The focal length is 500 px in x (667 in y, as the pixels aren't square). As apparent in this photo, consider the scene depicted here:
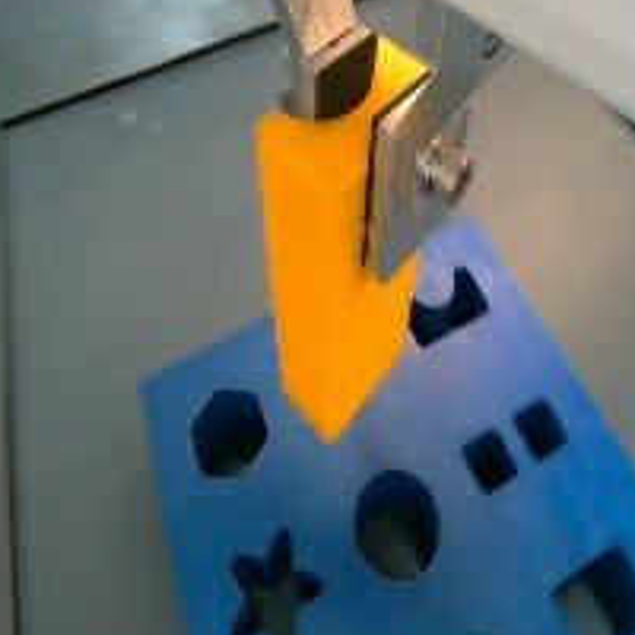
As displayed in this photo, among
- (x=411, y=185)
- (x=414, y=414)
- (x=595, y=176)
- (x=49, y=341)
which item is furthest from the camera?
(x=595, y=176)

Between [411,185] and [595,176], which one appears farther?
[595,176]

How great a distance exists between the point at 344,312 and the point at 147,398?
17.3 cm

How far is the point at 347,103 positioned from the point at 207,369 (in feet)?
0.612

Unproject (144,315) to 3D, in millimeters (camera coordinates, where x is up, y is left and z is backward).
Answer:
(1, 129, -373)

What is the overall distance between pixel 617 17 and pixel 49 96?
0.540 metres

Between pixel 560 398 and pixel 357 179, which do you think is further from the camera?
pixel 560 398

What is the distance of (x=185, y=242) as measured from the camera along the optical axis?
404 mm

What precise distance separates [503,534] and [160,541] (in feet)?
0.641

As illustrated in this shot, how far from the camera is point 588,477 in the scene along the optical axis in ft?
0.817

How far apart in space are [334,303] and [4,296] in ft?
1.139

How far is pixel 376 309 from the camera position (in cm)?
17.0

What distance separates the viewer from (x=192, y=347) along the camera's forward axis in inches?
14.12

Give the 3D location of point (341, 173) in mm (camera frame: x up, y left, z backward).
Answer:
(27, -6, -125)

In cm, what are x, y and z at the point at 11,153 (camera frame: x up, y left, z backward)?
(11.4, 28.4, -46.5)

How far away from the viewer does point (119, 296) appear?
1.257 feet

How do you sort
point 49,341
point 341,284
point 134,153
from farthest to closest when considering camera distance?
point 134,153 → point 49,341 → point 341,284

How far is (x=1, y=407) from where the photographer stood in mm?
339

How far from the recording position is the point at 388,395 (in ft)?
0.909

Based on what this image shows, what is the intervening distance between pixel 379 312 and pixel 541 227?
273 millimetres

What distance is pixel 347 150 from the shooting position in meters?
0.128

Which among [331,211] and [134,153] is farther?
[134,153]

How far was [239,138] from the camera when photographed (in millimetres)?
456
